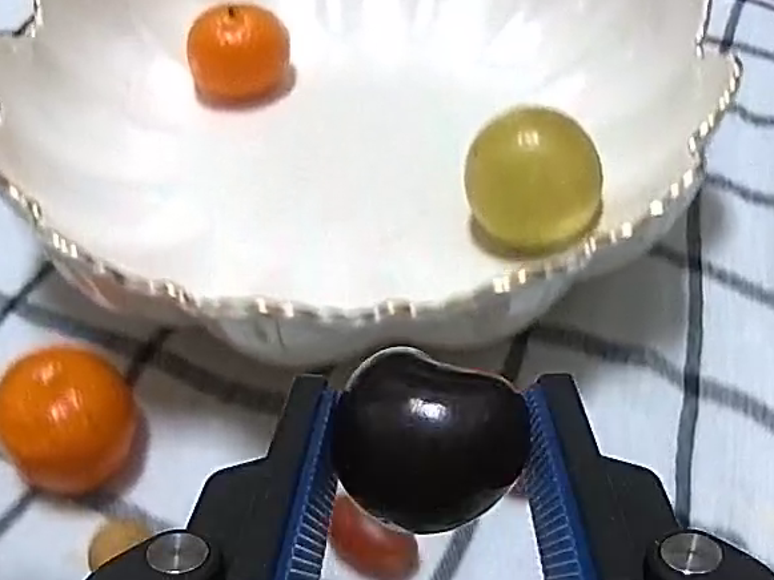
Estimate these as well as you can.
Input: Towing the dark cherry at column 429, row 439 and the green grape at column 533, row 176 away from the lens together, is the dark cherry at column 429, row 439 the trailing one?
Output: yes
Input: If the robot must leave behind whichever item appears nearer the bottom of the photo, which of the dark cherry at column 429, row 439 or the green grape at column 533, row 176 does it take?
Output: the green grape
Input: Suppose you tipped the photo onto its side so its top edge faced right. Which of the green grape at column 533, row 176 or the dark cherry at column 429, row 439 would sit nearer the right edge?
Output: the green grape
